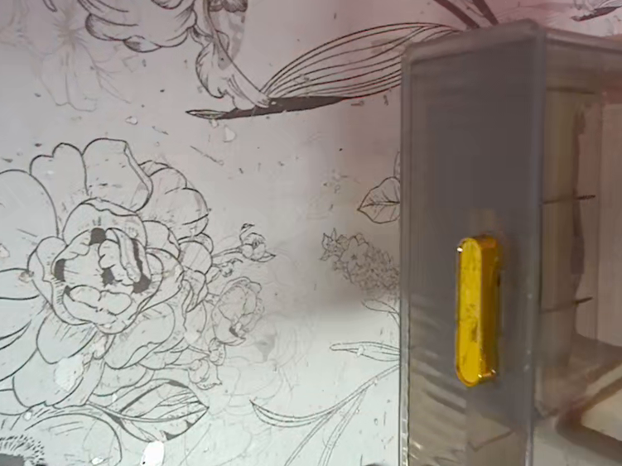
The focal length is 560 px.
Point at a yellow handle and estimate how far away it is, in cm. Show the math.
Position in the image: (476, 251)
Opposite edges: (475, 384), (479, 237)
Apparent span = √((479 − 475)² + (384 − 237)²) = 147 px
Real span ≈ 5.1 cm
Depth = focal length × real span ÷ apparent span = 560 × 5.1 ÷ 147 = 19.4 cm
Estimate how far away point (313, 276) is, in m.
0.310
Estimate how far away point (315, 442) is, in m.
0.317
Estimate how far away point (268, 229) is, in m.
0.290
